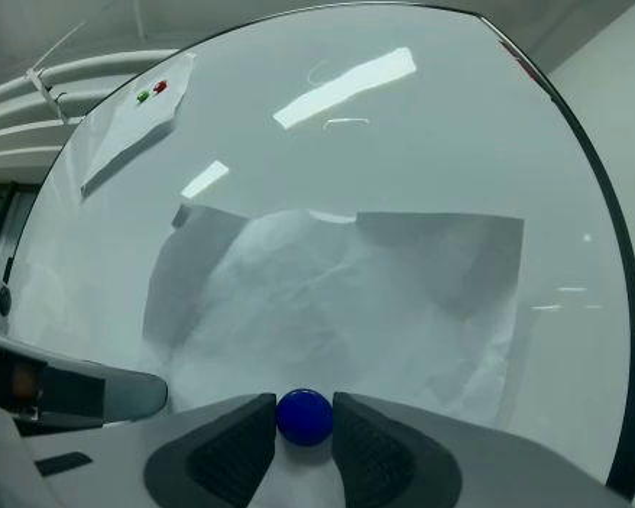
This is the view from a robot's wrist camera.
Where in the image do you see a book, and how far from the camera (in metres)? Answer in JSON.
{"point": null, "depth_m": null}

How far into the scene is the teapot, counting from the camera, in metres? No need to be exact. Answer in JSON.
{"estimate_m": null}

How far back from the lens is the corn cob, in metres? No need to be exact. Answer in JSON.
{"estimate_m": null}

